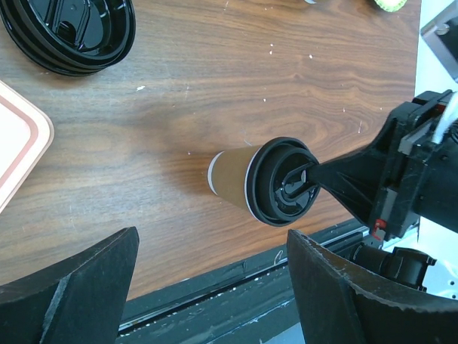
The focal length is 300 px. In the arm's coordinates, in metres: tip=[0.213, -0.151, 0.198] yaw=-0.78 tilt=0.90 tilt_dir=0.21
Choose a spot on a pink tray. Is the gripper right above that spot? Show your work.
Pink tray: at (4, 150)
Going straight down, the gripper lands at: (112, 188)
Offset right in the image ~ -0.086 m
Offset up in the image ~ 0.039 m
Image right, in the arm's axes = (cos(yaw), sin(yaw)) = (cos(-0.78), sin(-0.78)) = (0.711, -0.703)
Image up, in the arm's axes = (-sin(yaw), cos(yaw)) = (0.703, 0.711)
Move = offset right * image right + offset up * image up = -0.086 * (0.711, -0.703) + 0.039 * (0.703, 0.711) = (-0.034, 0.088) m
Target = tip + move = (0.213, -0.151) + (-0.034, 0.088) = (0.179, -0.063) m
Distance to move = sqrt((-0.034)**2 + 0.088**2) = 0.094 m
Lined up (within 0.02 m)? 0.094 >= 0.02, so no
